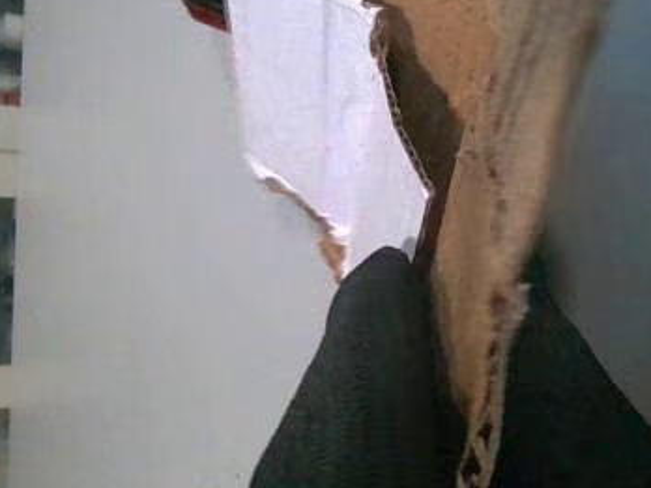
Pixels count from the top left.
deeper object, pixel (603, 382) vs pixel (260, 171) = Pixel (260, 171).
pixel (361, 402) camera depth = 6.4 cm.
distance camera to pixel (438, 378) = 7.1 cm.
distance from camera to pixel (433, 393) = 6.7 cm.
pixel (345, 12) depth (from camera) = 12.4 cm.
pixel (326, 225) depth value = 15.0 cm.
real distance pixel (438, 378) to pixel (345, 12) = 7.4 cm.
